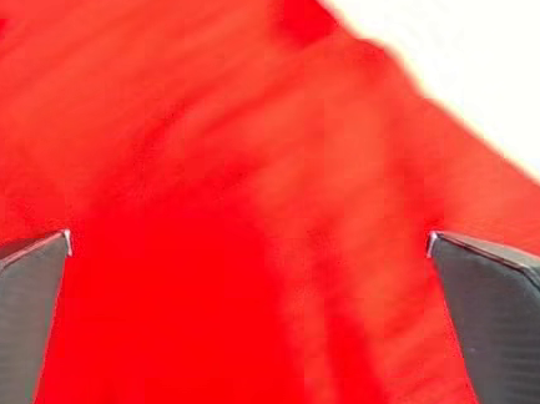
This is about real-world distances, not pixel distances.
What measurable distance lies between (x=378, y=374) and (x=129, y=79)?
190 mm

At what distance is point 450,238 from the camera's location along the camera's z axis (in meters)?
0.103

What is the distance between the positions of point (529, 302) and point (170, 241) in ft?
0.506

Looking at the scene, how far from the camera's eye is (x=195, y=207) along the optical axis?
0.214 metres

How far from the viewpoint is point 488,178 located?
20.3 cm

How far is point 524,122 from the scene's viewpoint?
21.7 centimetres

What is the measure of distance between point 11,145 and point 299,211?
156 millimetres

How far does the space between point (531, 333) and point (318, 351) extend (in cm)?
11.0

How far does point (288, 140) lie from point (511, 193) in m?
0.092

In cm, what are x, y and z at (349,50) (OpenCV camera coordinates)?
(3.9, -7.5, 24.9)

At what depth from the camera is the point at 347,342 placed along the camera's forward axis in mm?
178

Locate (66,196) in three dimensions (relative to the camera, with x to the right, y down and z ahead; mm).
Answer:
(-95, -3, 226)

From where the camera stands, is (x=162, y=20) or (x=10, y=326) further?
(x=162, y=20)

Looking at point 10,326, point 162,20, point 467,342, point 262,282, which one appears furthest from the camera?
point 162,20

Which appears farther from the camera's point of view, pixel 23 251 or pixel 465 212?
pixel 465 212

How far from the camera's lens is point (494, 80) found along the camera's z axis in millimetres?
231

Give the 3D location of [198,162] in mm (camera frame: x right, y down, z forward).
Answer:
(-33, -18, 225)

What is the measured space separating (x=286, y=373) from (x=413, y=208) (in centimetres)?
8.0

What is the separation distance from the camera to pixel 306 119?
23.1cm

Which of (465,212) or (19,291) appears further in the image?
(465,212)

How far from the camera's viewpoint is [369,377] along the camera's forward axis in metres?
0.171

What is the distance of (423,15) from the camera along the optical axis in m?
0.261

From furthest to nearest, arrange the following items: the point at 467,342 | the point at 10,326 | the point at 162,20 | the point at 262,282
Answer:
the point at 162,20 → the point at 262,282 → the point at 467,342 → the point at 10,326
